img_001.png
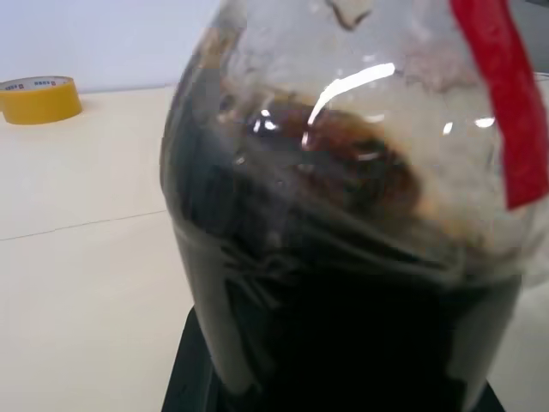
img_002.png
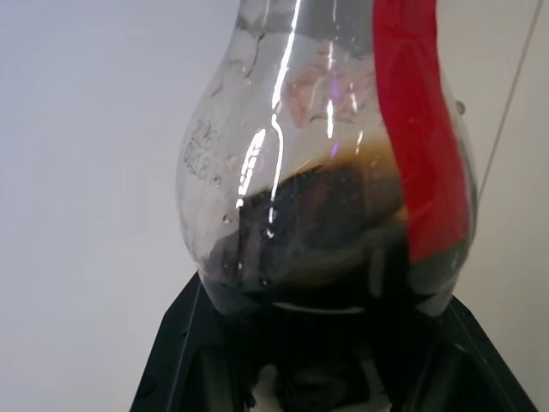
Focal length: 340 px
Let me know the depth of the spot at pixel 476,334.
6.7 cm
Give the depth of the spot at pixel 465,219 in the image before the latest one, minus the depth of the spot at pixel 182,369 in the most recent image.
7.4 cm
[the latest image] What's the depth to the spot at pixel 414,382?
6.8 cm
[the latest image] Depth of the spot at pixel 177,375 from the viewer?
6.1 cm
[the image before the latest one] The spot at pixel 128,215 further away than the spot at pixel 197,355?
Yes
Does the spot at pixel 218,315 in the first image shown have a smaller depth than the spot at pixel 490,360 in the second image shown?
No
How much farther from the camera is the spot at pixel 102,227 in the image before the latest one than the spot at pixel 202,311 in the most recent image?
15.4 cm
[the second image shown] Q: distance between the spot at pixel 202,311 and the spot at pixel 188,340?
0.7 cm
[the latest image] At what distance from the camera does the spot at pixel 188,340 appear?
6.3 cm
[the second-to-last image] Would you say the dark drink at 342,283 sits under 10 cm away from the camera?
Yes
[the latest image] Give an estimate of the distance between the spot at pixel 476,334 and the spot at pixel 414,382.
1.6 cm
